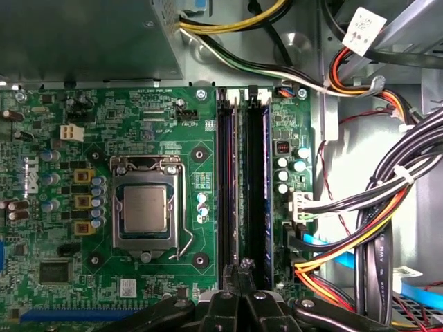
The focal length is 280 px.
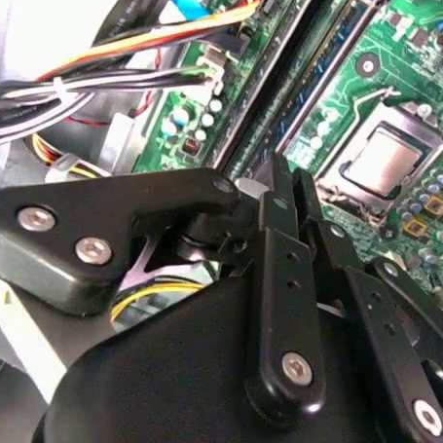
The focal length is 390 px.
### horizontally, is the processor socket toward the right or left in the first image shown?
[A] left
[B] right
A

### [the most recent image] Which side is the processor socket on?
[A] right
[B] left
A

